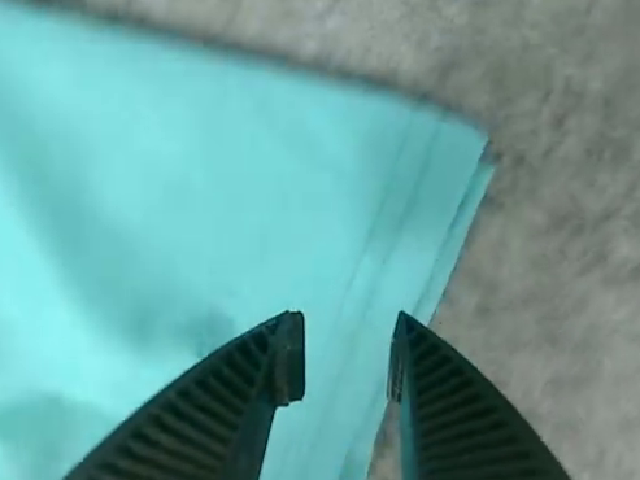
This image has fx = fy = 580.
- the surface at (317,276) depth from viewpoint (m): 0.16
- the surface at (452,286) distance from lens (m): 0.16
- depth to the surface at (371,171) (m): 0.15
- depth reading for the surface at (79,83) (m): 0.15
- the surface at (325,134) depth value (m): 0.15
